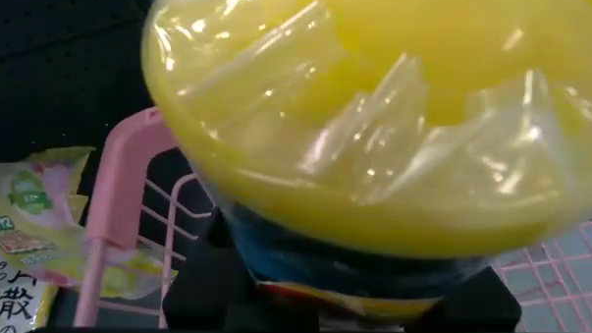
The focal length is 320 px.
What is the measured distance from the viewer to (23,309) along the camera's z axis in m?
0.376

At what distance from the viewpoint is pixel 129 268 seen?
31.8 centimetres

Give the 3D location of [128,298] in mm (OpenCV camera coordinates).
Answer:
(-188, 148, 364)

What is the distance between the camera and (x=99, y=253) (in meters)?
0.171

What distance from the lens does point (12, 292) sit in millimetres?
384

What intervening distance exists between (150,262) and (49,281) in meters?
0.108

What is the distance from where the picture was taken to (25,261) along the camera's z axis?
0.312 metres

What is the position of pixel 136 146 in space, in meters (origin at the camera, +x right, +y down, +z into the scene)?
(-0.102, -0.012, 0.208)

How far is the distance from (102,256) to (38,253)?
191 mm

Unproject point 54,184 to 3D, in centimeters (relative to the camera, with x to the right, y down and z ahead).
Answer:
(-17.5, 1.3, 23.4)

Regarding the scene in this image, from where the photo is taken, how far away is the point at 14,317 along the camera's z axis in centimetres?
37.4

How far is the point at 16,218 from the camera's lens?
25.6 centimetres

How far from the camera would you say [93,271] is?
16.6 cm

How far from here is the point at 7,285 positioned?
0.388 meters

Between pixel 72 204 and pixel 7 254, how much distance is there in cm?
13.9
